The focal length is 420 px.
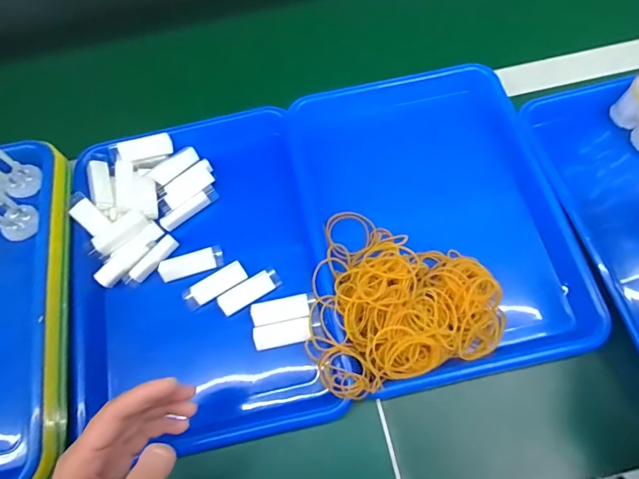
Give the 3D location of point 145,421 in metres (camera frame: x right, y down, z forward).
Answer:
(-0.129, 0.135, 0.314)

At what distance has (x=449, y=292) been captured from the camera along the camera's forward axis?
391mm

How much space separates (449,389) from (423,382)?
0.132 m

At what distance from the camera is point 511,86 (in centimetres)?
55.5

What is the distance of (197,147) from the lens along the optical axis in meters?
0.477

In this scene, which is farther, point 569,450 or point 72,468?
point 569,450

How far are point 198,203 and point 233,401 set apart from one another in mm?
207

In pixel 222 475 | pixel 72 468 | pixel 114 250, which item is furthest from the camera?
pixel 114 250

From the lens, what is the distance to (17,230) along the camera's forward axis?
1.383 feet

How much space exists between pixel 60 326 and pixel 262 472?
0.764ft

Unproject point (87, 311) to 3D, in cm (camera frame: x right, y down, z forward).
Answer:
(-22.9, 7.1, 41.6)

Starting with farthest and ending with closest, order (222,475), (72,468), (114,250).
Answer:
(114,250) > (222,475) > (72,468)

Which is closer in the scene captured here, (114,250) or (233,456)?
(233,456)

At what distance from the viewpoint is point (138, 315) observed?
0.428 metres

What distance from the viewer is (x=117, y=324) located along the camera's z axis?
422 millimetres

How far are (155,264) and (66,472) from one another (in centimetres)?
21.0

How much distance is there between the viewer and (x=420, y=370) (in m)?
0.373

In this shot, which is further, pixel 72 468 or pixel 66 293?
pixel 66 293

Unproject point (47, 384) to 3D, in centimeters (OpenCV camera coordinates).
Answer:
(-23.2, 12.4, 36.0)

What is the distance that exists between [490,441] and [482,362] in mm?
136

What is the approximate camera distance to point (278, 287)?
430 mm

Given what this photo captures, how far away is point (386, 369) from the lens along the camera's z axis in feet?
1.187

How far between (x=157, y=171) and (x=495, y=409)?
45.3 cm
